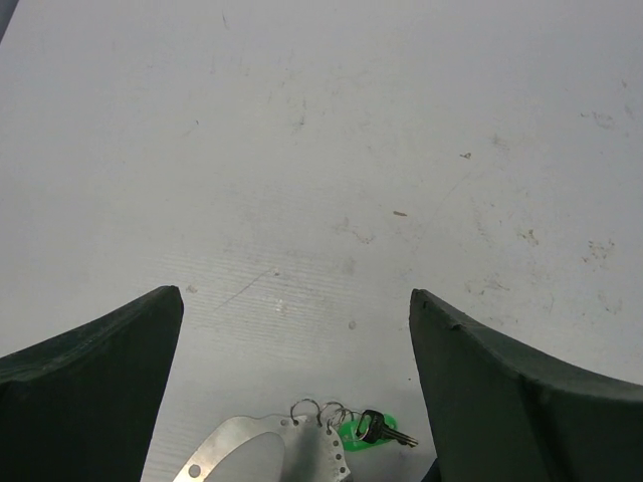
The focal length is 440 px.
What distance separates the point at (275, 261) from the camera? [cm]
Approximately 37.1 cm
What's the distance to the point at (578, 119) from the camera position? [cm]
Approximately 44.9 cm
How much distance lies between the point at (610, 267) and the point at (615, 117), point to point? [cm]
Approximately 16.3 cm
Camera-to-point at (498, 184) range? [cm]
Approximately 41.8 cm
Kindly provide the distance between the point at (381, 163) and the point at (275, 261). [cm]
Approximately 13.6 cm
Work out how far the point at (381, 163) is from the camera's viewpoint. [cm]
Approximately 40.8 cm
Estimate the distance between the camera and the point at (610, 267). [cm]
Approximately 40.9 cm
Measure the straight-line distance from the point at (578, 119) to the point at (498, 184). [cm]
Approximately 12.1 cm
